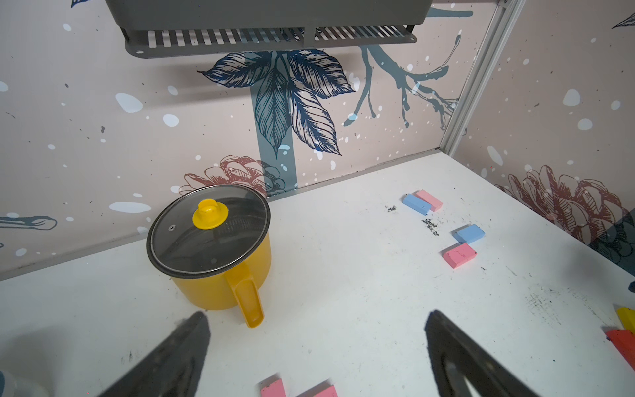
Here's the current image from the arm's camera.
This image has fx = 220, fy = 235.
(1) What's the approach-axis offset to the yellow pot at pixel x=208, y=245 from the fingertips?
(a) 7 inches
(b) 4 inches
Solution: a
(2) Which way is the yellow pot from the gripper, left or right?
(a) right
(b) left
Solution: b
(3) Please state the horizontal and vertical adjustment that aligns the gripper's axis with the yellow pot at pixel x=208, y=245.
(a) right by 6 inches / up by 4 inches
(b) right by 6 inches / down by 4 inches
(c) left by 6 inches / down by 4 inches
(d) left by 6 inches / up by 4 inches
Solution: c
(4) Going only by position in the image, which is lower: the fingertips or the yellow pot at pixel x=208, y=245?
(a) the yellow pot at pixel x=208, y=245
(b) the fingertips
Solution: b
